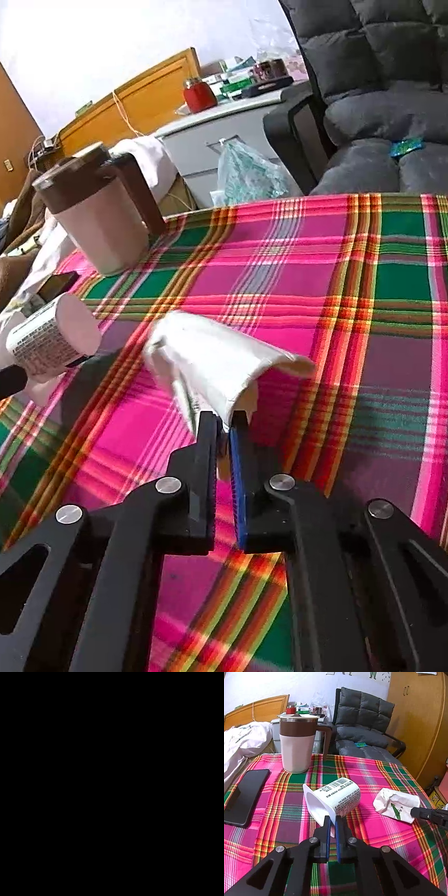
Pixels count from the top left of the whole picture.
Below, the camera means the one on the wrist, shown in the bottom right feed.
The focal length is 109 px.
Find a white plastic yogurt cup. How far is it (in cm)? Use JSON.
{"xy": [335, 797], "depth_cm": 12.3}
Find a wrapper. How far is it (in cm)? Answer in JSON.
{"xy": [396, 804], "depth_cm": 18.0}
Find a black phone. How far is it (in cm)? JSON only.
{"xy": [245, 795], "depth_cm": 16.9}
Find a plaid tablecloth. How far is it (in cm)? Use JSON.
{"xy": [268, 825], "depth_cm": 14.5}
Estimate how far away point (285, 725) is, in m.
0.17
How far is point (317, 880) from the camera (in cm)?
10.1
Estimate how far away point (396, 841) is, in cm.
15.3
